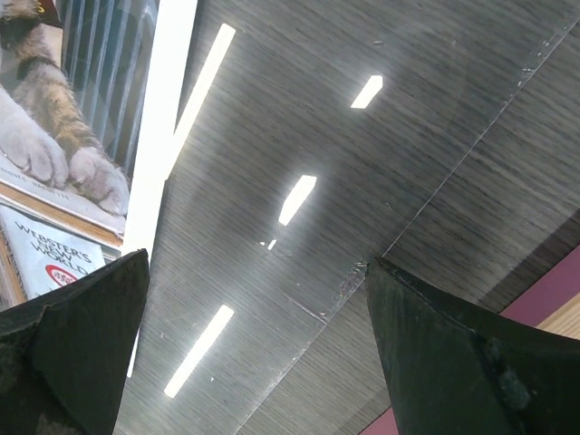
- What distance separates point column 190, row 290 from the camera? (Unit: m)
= 0.184
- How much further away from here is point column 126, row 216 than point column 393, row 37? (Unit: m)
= 0.052
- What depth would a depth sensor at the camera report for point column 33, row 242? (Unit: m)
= 0.202
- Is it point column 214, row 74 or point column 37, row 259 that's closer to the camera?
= point column 214, row 74
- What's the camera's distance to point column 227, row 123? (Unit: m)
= 0.152
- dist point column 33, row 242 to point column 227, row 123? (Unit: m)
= 0.136
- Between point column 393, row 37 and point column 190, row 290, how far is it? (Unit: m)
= 0.135
